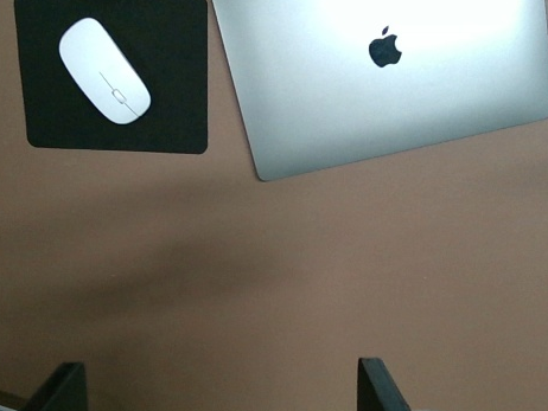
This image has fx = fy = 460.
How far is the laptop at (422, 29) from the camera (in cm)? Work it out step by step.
Physical size ≈ 30.3 cm
Edges: (231, 74), (543, 2)
Size in pixels = √((543 - 231)² + (74 - 2)²) = 320 px
Distance from the camera = focal length × physical size / size in pixels = 460 × 30.3 / 320 = 43.6 cm
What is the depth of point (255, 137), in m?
0.486
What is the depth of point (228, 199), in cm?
51.2
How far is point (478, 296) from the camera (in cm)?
51.2
